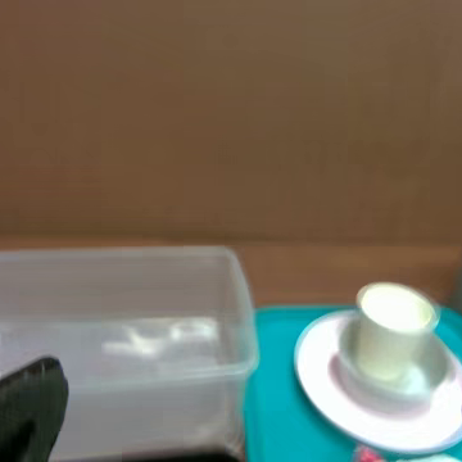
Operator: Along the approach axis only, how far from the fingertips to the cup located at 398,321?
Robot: 25.5 cm
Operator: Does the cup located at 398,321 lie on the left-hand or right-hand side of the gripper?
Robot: right
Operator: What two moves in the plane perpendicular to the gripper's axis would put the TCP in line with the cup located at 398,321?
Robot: 12.8 cm right and 18.4 cm down
